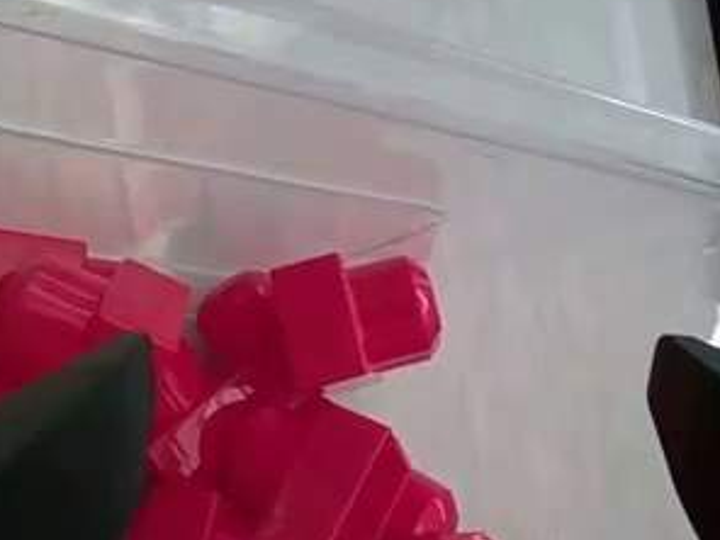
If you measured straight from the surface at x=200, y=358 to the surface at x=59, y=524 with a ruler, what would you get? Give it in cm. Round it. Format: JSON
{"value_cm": 16}
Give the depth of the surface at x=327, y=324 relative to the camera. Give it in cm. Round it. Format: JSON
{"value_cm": 20}
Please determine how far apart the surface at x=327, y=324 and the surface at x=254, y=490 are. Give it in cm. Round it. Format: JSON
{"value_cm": 5}
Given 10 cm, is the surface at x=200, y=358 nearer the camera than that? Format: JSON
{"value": false}
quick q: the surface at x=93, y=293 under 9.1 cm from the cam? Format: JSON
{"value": false}
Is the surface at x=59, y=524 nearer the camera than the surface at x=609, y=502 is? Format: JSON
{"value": true}
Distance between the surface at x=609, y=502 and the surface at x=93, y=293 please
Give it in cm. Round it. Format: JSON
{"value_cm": 24}
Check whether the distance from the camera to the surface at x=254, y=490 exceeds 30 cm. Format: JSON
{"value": false}
